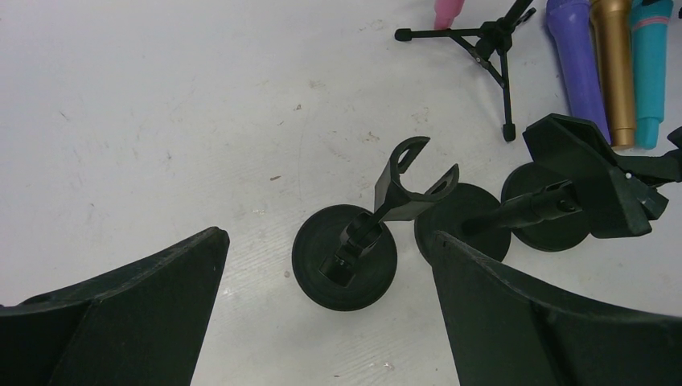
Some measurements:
> If you covered the half of the photo that does show the pink microphone, which half would stay visible, right or left?
Left
> Is the claim 'the pink microphone is not on the left side of the photo' correct?
Yes
